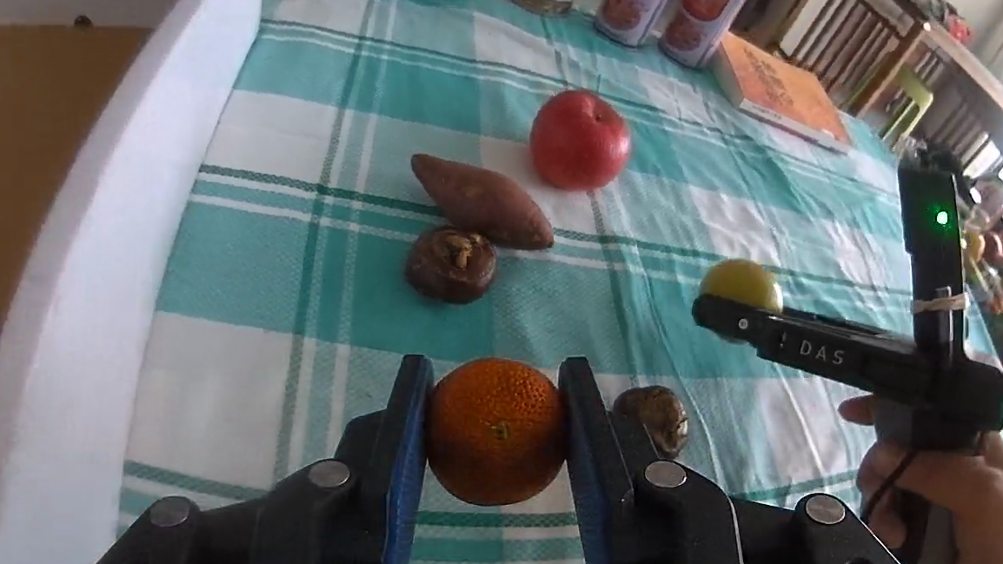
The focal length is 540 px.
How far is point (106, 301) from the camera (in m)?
0.16
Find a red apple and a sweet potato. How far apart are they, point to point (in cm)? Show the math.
Red apple: at (582, 142), depth ≈ 33.0 cm
Sweet potato: at (481, 202), depth ≈ 29.1 cm
Difference in the image plane ≈ 7.4 cm
Depth difference = 33.0 - 29.1 = 3.9 cm
Straight-line distance = sqrt(difference in the image plane^2 + depth difference^2) = sqrt(7.4^2 + 3.9^2) = 8.4 cm
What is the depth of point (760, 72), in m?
0.58
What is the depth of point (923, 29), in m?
1.39
